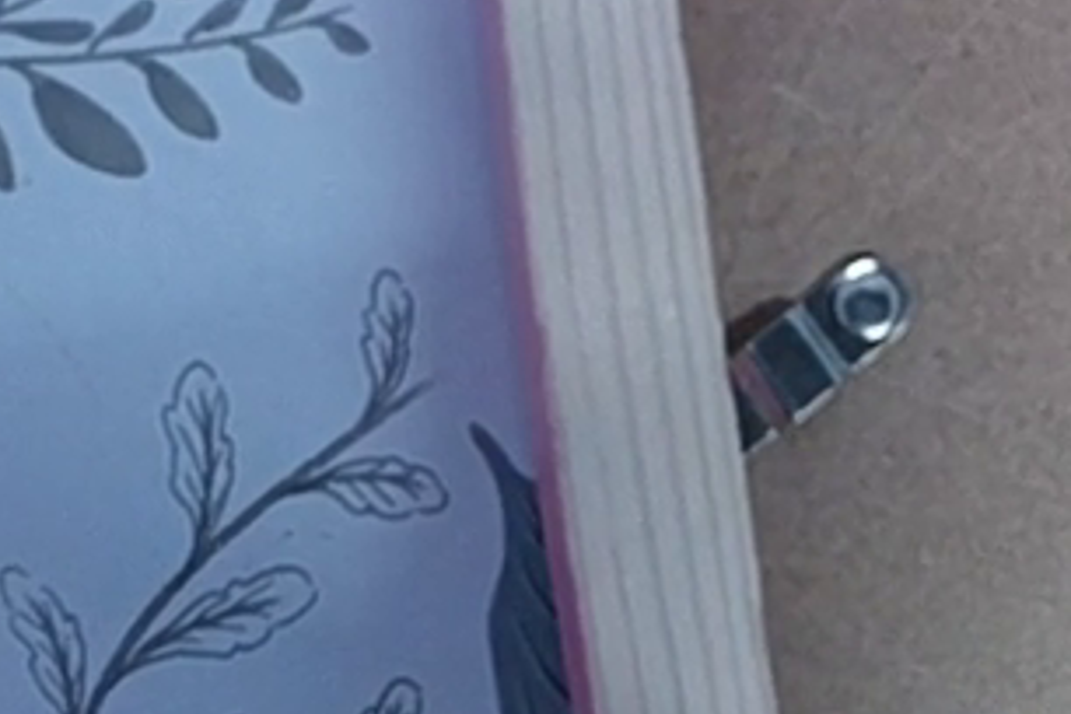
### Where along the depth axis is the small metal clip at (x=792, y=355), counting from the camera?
4.3 in

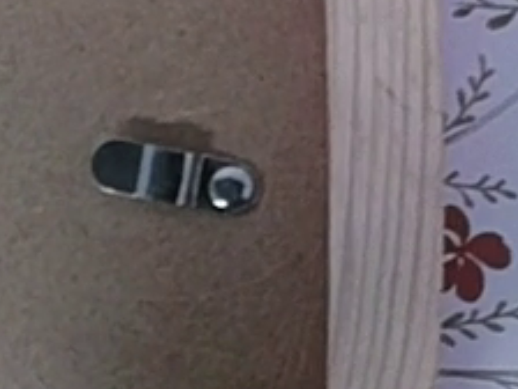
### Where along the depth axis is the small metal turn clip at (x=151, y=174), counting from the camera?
4.6 in

